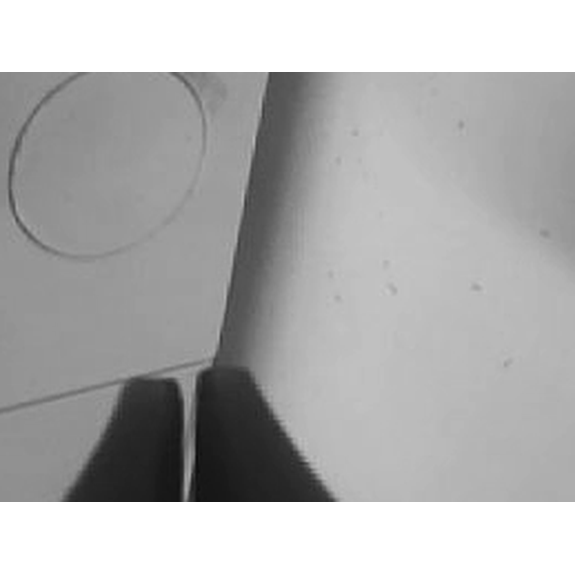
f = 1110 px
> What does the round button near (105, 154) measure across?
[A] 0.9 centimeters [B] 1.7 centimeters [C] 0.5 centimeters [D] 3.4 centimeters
[D]
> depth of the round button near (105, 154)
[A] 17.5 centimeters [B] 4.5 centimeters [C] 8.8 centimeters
[A]
